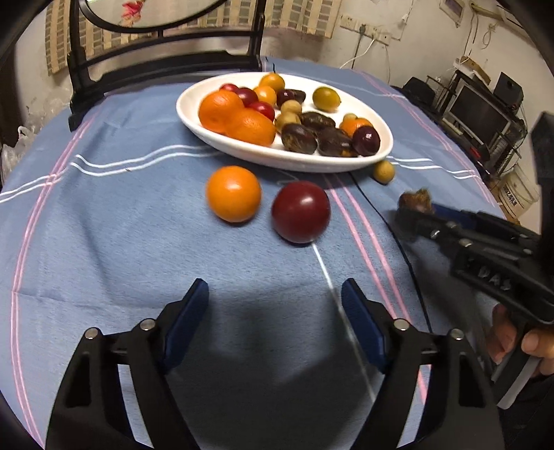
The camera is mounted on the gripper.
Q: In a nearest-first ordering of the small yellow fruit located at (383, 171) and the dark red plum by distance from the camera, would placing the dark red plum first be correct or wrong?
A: correct
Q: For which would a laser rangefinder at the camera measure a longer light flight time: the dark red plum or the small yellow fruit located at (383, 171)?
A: the small yellow fruit
